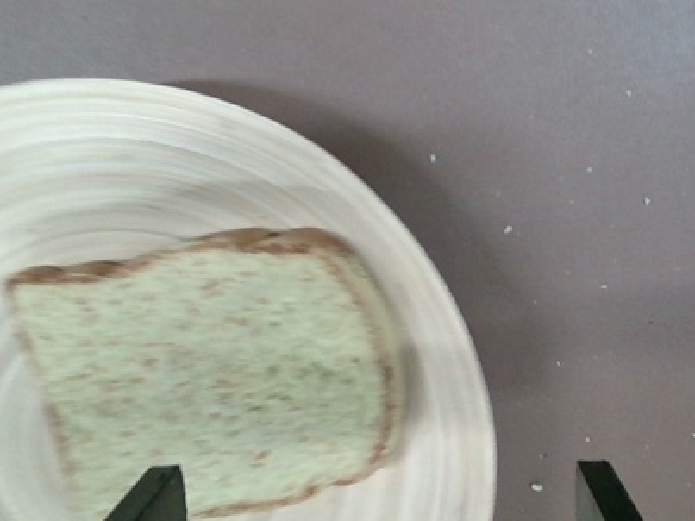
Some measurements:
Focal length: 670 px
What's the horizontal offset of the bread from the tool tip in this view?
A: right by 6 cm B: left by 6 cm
B
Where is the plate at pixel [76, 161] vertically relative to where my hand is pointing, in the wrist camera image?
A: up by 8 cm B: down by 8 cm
A
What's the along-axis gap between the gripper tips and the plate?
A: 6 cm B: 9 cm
B
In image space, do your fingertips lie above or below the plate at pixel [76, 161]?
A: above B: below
B
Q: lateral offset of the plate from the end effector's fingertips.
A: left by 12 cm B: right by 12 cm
A
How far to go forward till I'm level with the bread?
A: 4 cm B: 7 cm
B
